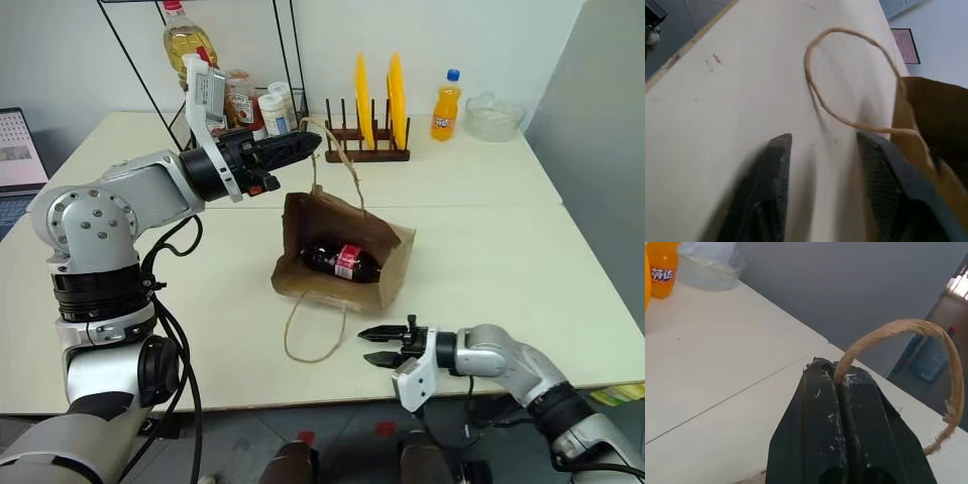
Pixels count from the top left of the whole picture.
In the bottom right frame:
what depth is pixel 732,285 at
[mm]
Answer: The estimated depth of pixel 732,285 from the camera is 674 millimeters.
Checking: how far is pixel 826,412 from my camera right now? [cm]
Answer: The z-distance from the camera to pixel 826,412 is 6.7 centimeters.
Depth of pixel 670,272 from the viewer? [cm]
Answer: In this image, the depth of pixel 670,272 is roughly 49.9 centimeters.
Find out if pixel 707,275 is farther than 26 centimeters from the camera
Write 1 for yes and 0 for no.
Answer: 1
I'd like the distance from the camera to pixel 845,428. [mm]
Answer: Pixel 845,428 appears at a camera distance of 67 millimeters.
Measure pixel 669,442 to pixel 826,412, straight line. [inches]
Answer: Pixel 669,442 and pixel 826,412 sit about 12.1 inches from each other.
